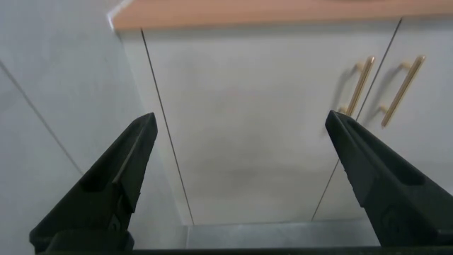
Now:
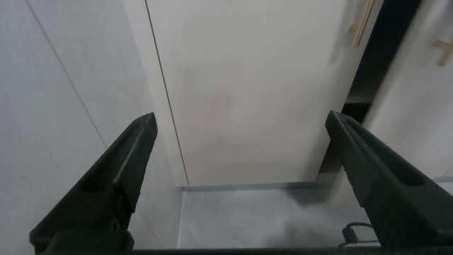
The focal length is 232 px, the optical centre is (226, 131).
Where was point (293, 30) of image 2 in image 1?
[288, 108]
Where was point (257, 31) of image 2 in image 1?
[255, 109]
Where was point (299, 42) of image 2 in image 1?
[294, 117]
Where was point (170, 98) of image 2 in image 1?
[176, 159]
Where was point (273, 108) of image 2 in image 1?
[271, 164]
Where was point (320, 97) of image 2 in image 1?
[314, 156]
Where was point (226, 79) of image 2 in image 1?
[228, 144]
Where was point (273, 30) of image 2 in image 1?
[270, 109]
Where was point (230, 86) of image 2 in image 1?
[231, 149]
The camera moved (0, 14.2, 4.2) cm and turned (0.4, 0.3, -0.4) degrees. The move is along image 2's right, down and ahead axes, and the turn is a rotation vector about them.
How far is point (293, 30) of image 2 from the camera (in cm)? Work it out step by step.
In image 1: (288, 108)
Lens distortion: small
Corrected for the turn = (288, 108) rotated by (-0.4, -0.3, 0.4) degrees = (287, 110)
Parallax in y = 110 - 30 = 80 px
Pixels from centre = 110 - 131 = -21 px
Depth = (focal length × move down - pixels from centre × move ahead) / parallax = (232 × 14.2 - (-21) × 4.2) / 80 = (3294.4 - (-88.2)) / 80 = 3382.6 / 80 = 42.3 cm
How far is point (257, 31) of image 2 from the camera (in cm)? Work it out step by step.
In image 1: (255, 109)
Lens distortion: small
Corrected for the turn = (255, 109) rotated by (-0.4, -0.3, 0.4) degrees = (254, 111)
Parallax in y = 111 - 31 = 80 px
Pixels from centre = 111 - 131 = -20 px
Depth = (focal length × move down - pixels from centre × move ahead) / parallax = (232 × 14.2 - (-20) × 4.2) / 80 = (3294.4 - (-84)) / 80 = 3378.4 / 80 = 42.2 cm
